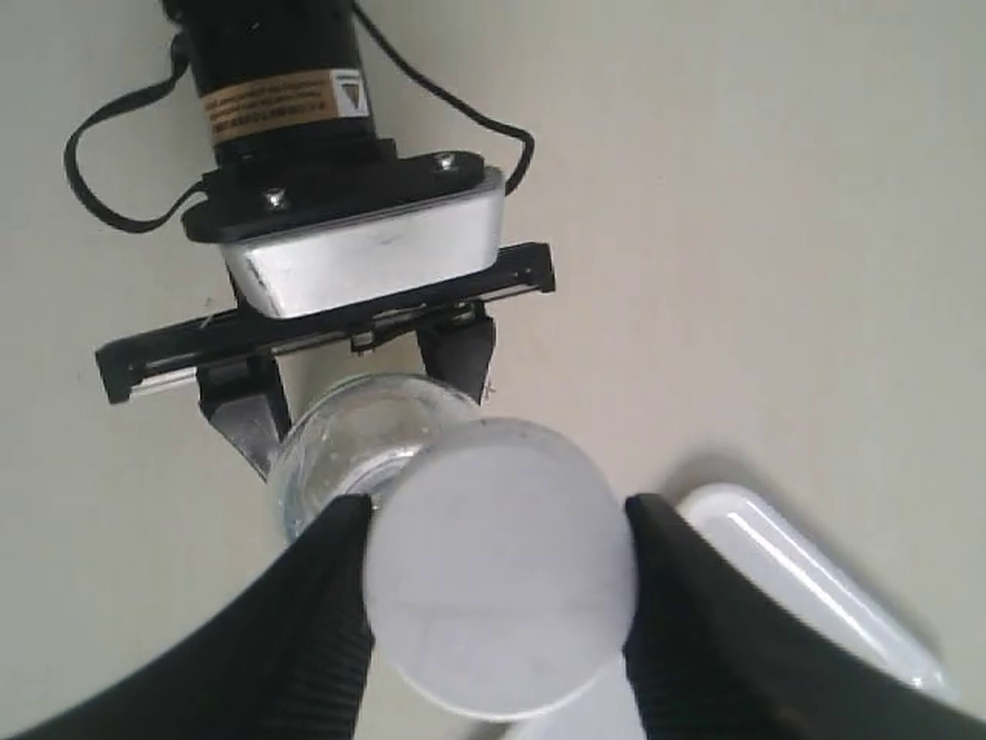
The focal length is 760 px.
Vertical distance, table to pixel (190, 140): 0.0 centimeters.
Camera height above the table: 37.0 centimeters.
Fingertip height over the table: 25.1 centimeters.
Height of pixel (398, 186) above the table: 17.2 centimeters.
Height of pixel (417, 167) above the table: 16.7 centimeters.
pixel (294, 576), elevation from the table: 27.7 centimeters.
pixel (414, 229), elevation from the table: 17.5 centimeters.
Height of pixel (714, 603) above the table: 29.4 centimeters.
